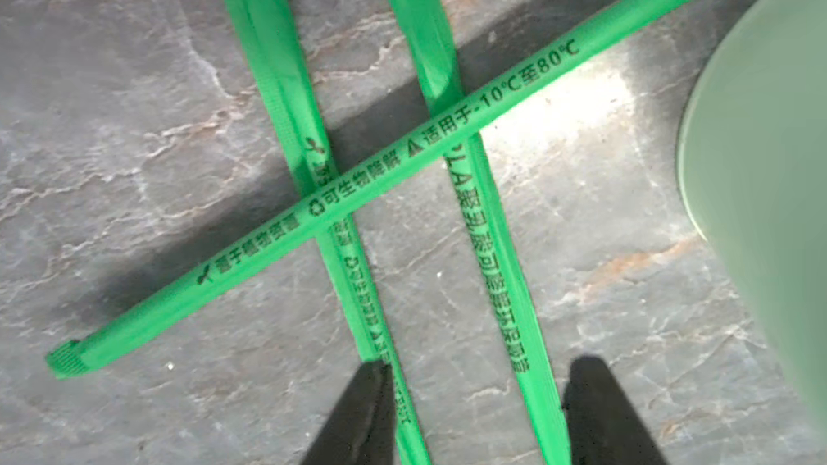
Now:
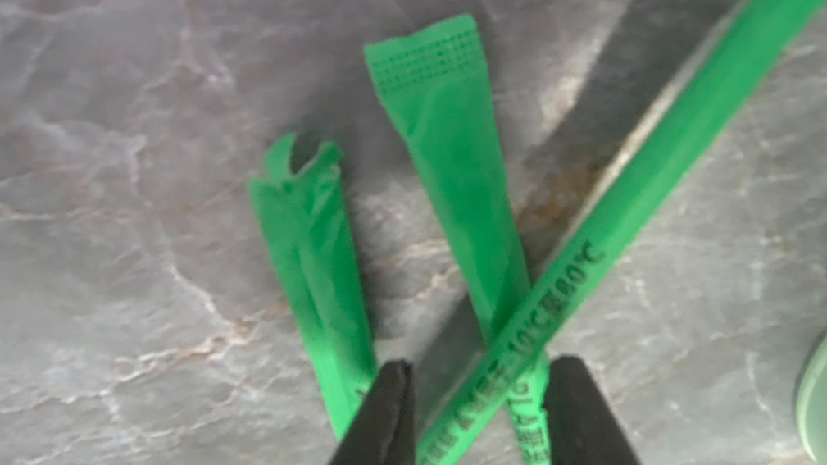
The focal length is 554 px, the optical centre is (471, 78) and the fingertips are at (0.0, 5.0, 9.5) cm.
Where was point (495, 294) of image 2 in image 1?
[431, 59]
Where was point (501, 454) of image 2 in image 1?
[449, 237]
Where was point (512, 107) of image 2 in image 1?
out of view
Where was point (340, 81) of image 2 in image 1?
out of view
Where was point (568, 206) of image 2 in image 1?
out of view
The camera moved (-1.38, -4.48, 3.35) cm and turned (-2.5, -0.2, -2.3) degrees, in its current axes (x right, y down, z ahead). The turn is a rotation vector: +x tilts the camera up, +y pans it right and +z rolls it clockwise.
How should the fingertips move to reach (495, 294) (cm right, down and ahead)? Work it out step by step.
In image 1: (431, 59)
Lens distortion: small
Corrected for the turn = (431, 59) rotated by (2.5, 0.2, 2.3) degrees = (434, 33)
Shift in y = 33 - 294 = -261 px
Pixels from centre = 33 - 78 = -45 px
Depth = (focal length × move down - pixels from centre × move ahead) / shift = (554 × (-4.48) - (-45) × 3.35) / (-261) = (-2481.92 - (-150.75)) / (-261) = -2331.17 / (-261) = 8.9 cm
Right of the camera ≈ 0.4 cm
Down from the camera ≈ 3.3 cm
From the fingertips = (right, down, depth) - fingertips = (0.4, 3.3, 8.9) - (0.0, 5.0, 9.5) = (0.4, -1.7, -0.6) cm
Between the fingers? no
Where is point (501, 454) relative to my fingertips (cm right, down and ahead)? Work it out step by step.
In image 1: (449, 237)
Lens distortion: small
Corrected for the turn = (449, 237) rotated by (2.5, 0.2, 2.3) degrees = (445, 210)
Shift in y = 210 - 454 = -244 px
Pixels from centre = 210 - 78 = 132 px
Depth = (focal length × move down - pixels from centre × move ahead) / shift = (554 × (-4.48) - 132 × 3.35) / (-244) = (-2481.92 - 442.2) / (-244) = -2924.12 / (-244) = 12.0 cm
Right of the camera ≈ 0.6 cm
Down from the camera ≈ 7.6 cm
From the fingertips = (right, down, depth) - fingertips = (0.6, 7.6, 12.0) - (0.0, 5.0, 9.5) = (0.6, 2.6, 2.5) cm
Between the fingers? no
